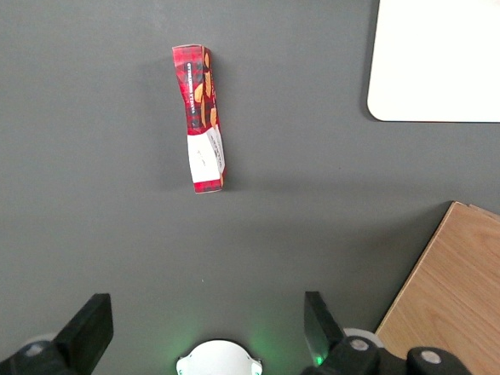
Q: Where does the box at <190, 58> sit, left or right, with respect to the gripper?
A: left
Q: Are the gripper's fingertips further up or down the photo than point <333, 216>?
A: down
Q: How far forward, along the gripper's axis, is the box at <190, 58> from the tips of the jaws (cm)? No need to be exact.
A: ~32 centimeters
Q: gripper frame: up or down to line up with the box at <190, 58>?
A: up
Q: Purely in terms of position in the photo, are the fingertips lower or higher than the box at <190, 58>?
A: lower
